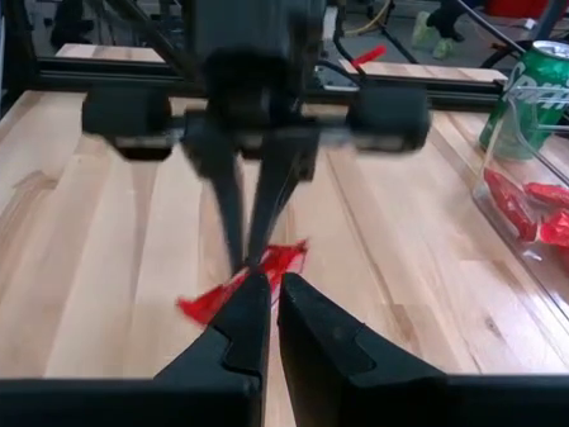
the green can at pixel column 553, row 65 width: 6.4 centimetres
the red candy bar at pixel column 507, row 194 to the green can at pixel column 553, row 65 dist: 15.4 centimetres
